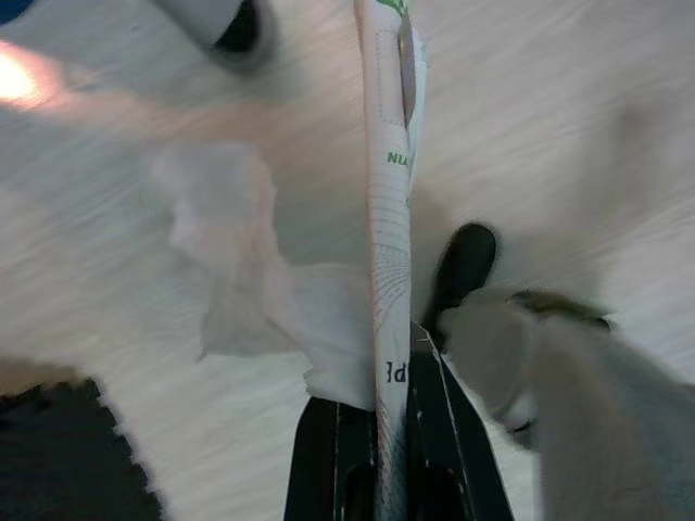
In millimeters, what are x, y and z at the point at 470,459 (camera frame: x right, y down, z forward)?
(18, 30, 67)

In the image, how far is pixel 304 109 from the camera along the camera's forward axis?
608mm

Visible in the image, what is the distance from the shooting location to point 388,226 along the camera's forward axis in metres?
0.082

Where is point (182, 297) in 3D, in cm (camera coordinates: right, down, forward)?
(-24.9, 5.8, 66.1)

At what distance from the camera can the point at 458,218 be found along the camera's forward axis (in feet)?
2.031

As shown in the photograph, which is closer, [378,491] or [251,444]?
[378,491]

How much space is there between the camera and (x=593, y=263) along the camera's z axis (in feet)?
2.048

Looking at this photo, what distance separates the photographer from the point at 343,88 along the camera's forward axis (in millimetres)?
605

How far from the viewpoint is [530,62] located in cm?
57.9

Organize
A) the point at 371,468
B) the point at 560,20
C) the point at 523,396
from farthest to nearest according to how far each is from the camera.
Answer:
the point at 560,20 > the point at 523,396 > the point at 371,468

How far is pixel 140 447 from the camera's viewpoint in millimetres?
711

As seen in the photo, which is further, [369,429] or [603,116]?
[603,116]

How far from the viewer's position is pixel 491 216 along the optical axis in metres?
0.614

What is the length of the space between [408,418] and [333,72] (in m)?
0.601

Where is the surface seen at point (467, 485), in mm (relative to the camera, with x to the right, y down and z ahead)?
(17, 33, 63)

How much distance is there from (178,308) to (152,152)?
0.232m

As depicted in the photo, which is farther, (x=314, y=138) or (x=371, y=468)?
(x=314, y=138)

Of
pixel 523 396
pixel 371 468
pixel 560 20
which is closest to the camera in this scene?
pixel 371 468

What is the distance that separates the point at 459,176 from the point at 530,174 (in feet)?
0.319

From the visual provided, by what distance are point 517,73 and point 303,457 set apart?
0.628 meters

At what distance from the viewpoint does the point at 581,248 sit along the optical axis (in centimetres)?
62.2

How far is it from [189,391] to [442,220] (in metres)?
0.461
